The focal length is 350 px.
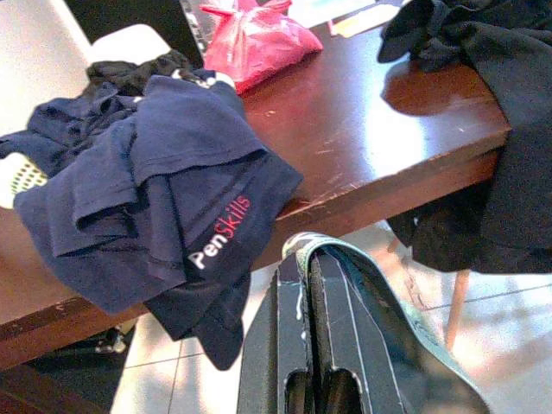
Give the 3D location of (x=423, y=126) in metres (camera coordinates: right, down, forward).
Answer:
(0.170, -0.092, 0.398)

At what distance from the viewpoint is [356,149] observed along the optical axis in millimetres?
405

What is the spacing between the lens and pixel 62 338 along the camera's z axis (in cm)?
38.6

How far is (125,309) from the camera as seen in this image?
36.7 centimetres

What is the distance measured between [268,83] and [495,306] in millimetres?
777

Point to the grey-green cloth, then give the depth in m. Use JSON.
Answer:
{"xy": [379, 293], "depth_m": 0.107}

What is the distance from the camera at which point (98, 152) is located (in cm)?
29.9

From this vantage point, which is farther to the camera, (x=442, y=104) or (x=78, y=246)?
(x=442, y=104)

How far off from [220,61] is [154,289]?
487mm

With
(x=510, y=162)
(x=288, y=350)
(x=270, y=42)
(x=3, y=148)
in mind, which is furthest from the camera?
(x=270, y=42)

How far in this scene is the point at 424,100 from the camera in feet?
1.44

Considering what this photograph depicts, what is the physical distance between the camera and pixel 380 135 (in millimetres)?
411

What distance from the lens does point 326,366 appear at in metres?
0.06

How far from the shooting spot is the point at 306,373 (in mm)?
61

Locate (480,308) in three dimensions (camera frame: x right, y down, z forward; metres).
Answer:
(0.520, 0.257, 0.878)

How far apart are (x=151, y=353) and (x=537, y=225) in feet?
3.52

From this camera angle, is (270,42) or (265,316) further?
(270,42)

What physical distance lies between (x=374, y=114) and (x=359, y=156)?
0.09 meters
